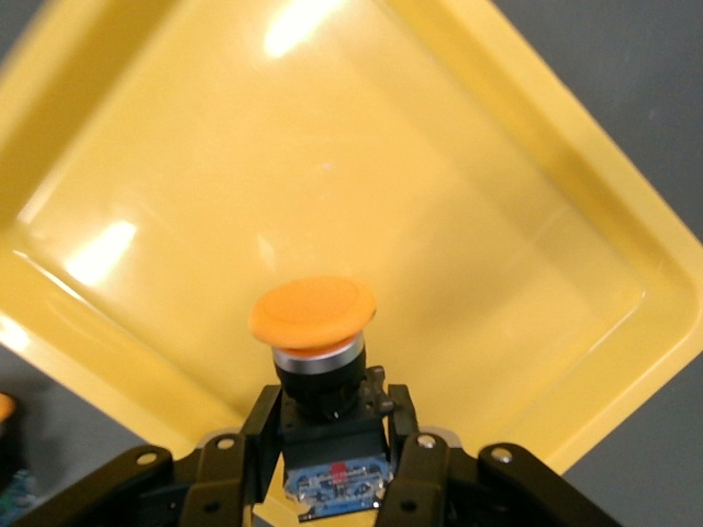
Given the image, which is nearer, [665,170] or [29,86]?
[29,86]

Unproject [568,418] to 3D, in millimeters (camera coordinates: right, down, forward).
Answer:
(118, 85, 233)

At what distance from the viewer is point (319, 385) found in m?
0.129

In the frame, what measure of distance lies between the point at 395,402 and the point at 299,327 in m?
0.043

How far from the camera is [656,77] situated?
21.7cm

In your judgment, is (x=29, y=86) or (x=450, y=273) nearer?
(x=29, y=86)

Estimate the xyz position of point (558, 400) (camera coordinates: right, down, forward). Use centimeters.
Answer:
(11.8, 7.8, 24.3)

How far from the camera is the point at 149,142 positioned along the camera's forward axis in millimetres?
212

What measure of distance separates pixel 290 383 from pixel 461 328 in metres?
0.137

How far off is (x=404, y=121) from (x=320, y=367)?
0.461ft

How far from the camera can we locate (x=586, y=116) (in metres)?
0.195

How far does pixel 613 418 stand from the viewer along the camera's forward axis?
0.736ft

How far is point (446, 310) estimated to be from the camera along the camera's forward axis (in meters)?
0.240

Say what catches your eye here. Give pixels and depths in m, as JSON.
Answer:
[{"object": "orange-yellow capped button", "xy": [313, 316], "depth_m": 0.133}]

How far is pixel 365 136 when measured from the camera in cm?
21.6

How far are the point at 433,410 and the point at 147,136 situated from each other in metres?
0.218

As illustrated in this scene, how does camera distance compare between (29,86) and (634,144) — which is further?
(634,144)

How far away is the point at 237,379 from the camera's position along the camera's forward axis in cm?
24.4
